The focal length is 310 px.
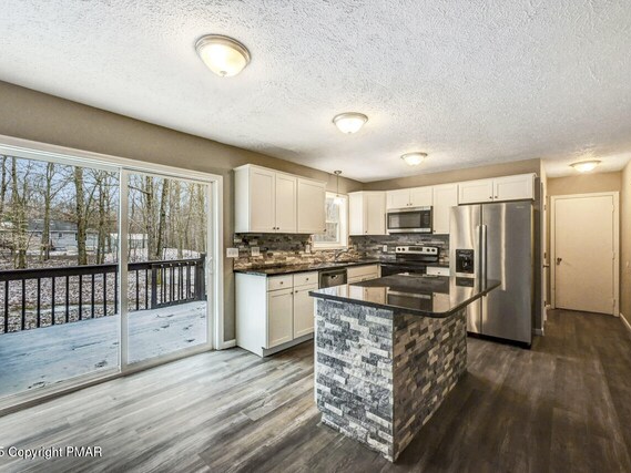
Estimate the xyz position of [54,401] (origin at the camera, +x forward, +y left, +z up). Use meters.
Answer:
(2.53, 2.09, -1.33)

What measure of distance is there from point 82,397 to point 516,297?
15.1ft

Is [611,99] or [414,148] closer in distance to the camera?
[611,99]

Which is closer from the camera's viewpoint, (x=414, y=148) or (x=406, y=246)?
(x=414, y=148)

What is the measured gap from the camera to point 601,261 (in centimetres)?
523

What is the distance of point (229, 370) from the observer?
3.11 metres

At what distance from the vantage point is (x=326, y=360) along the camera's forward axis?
2.22 m

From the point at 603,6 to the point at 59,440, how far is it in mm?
3944

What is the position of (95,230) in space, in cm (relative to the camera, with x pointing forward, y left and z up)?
(326, 227, 6)

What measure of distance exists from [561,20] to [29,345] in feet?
17.1

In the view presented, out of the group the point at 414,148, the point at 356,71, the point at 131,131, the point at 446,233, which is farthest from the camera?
the point at 446,233

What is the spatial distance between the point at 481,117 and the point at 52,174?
13.2 ft

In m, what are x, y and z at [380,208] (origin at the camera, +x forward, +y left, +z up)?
(5.51, -1.16, 0.49)

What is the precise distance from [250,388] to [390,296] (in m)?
1.59

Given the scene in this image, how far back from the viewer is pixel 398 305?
5.68 feet

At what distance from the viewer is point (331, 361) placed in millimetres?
2190

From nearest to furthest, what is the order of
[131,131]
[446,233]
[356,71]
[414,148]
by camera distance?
[356,71] → [131,131] → [414,148] → [446,233]

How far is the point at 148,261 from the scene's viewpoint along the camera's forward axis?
12.6 ft

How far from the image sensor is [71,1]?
1.52 metres

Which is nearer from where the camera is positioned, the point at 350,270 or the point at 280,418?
the point at 280,418

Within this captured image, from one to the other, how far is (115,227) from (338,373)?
2579 millimetres

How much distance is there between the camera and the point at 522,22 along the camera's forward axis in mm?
1606

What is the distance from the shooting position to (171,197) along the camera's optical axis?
3.72m
